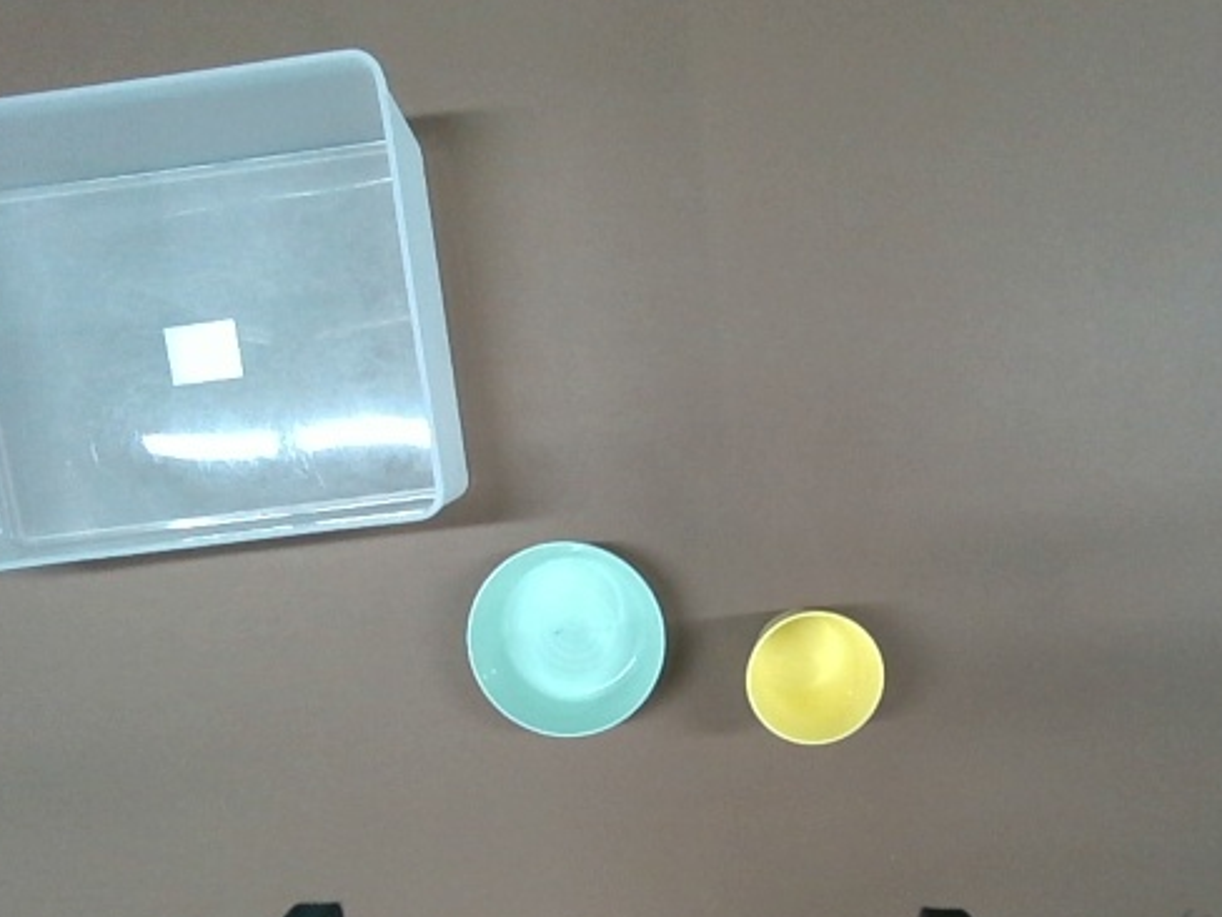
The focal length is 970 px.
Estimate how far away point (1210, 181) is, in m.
0.586
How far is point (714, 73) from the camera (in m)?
0.582
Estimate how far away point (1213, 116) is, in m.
0.581
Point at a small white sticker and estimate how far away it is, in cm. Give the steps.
Position in the image: (201, 352)
Edges: (169, 357), (239, 348)
Apparent span = sqrt((239 - 169)**2 + (357 - 348)**2) = 71 px
Physical span ~ 4.5 cm
Depth = focal length * physical span / apparent span = 970 * 4.5 / 71 = 61.5 cm
